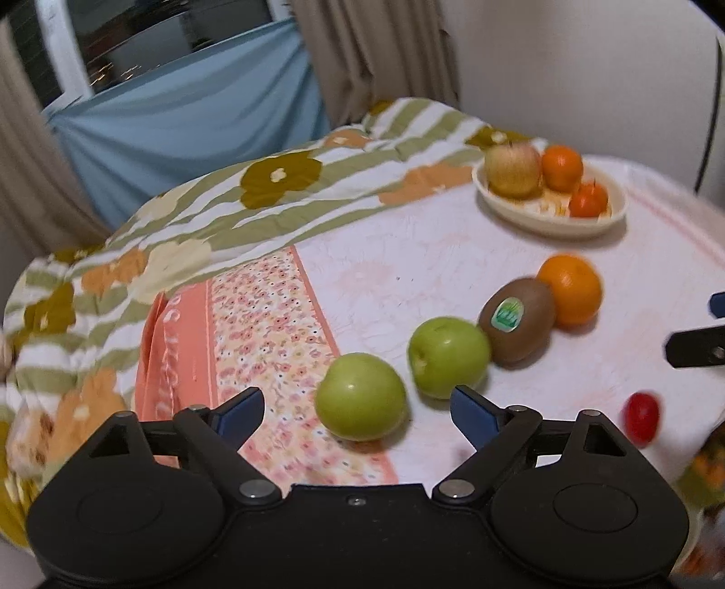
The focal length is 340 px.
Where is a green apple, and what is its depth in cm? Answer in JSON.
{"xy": [449, 352], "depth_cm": 19.4}
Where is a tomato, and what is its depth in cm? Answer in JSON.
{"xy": [638, 414], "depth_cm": 15.2}
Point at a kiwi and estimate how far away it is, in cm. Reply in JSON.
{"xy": [517, 317], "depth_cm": 20.4}
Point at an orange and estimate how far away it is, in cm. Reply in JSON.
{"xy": [575, 283], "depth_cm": 21.0}
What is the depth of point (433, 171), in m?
0.814
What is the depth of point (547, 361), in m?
0.219
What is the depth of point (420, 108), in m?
1.043
